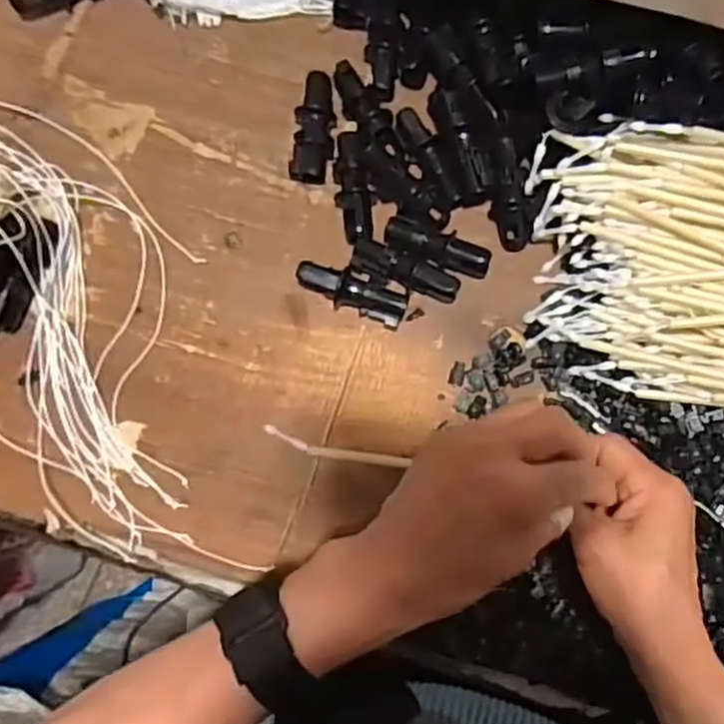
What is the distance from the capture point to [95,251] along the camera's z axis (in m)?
0.47

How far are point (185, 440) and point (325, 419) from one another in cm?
8.0

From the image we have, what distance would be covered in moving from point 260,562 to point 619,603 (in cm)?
21.1

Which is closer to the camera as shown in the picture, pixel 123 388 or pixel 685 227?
pixel 685 227

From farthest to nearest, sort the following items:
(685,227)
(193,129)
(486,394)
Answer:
(193,129) → (486,394) → (685,227)

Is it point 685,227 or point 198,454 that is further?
point 198,454

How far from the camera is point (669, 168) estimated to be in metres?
0.38

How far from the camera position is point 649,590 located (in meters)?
0.30

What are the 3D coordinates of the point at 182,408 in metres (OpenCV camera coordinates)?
(-0.099, 0.029, 0.444)

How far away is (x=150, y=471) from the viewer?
0.44 m

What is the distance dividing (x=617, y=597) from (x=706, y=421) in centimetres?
15.6

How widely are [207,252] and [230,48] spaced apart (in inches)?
5.34

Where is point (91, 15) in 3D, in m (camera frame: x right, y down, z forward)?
(-0.158, -0.213, 0.492)

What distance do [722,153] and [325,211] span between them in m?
0.25

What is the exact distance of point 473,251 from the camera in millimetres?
428

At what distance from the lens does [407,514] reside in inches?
11.48

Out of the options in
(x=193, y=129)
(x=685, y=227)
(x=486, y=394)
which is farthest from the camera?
(x=193, y=129)

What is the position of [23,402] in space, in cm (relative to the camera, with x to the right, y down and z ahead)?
(-18.3, 2.5, 44.9)

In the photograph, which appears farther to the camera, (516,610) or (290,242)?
(290,242)

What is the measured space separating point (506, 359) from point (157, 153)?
0.25 metres

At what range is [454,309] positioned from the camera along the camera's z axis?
0.44 metres

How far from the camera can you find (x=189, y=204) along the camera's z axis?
18.47 inches

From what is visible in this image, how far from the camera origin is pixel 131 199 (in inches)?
18.51
